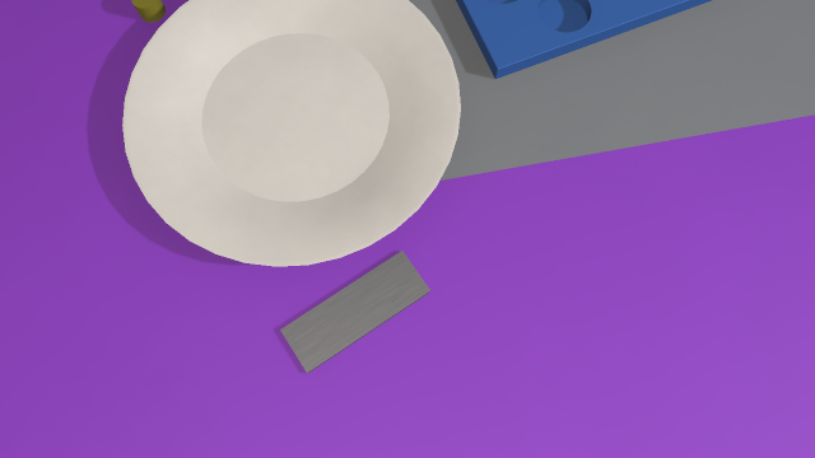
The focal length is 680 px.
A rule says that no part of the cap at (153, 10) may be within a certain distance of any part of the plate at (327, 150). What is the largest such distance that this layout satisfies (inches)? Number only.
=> 0.7
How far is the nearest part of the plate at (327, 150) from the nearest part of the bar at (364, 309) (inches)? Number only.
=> 0.7
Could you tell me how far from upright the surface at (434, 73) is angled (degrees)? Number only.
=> 73
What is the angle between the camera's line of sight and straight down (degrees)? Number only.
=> 18
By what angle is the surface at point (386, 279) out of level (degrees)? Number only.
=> 0
